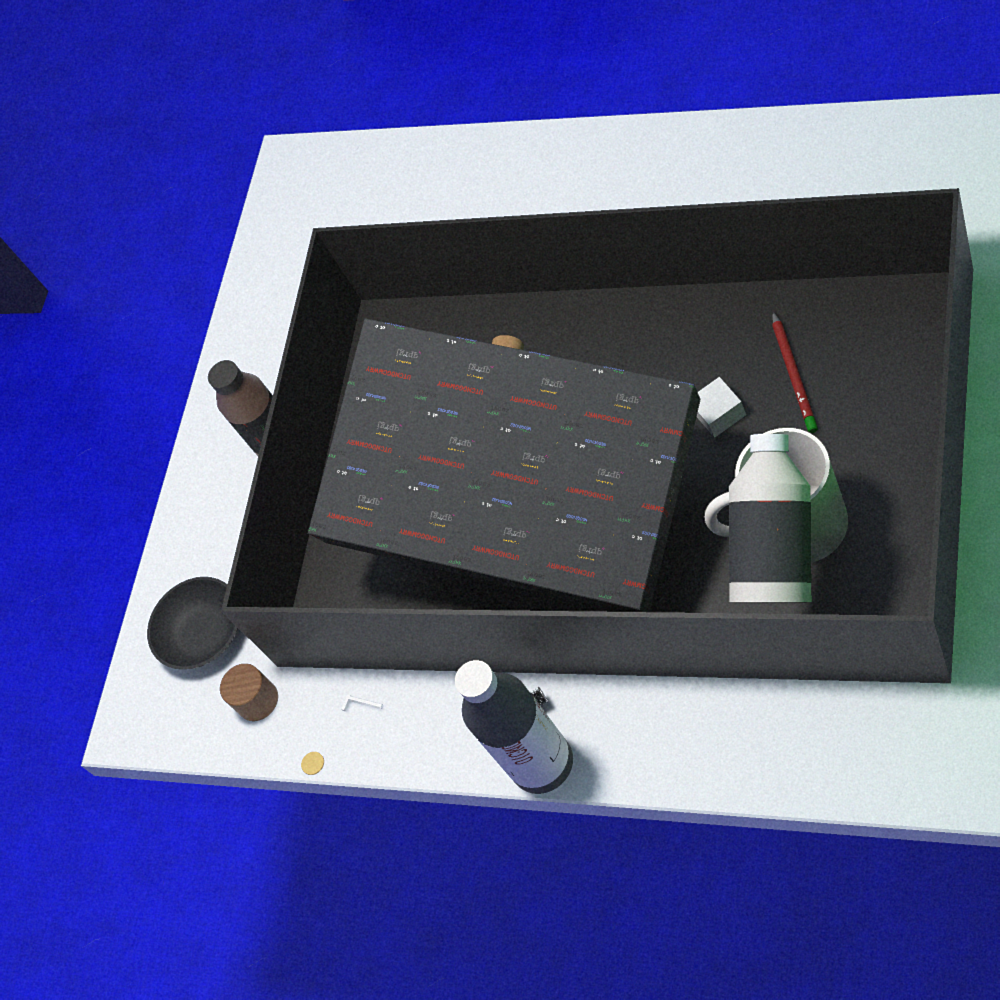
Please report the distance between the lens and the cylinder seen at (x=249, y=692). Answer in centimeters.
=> 169 centimeters
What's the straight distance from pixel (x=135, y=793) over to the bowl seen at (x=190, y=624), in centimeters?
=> 72 centimeters
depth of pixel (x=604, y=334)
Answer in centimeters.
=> 180 centimeters
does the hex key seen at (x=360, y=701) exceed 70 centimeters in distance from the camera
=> yep
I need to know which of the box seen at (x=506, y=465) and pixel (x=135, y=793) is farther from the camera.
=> pixel (x=135, y=793)
